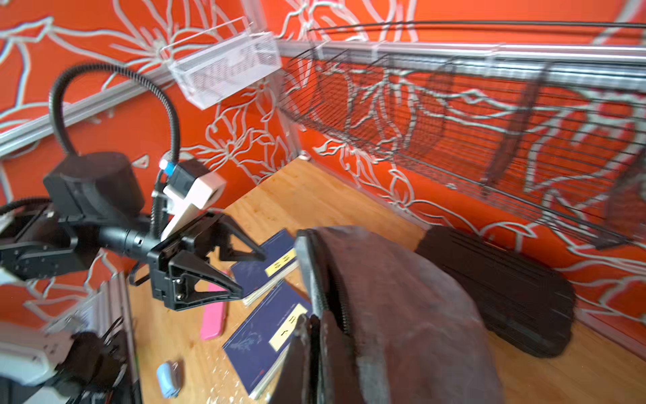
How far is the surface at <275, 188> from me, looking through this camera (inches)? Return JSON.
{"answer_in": 33.6}
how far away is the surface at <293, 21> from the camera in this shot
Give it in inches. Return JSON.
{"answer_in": 23.3}
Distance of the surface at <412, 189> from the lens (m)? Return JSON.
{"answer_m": 0.604}
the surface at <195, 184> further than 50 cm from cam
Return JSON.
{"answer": false}
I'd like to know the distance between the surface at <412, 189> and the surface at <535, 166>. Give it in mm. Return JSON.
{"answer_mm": 262}
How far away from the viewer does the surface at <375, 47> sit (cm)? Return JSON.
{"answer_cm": 43.2}
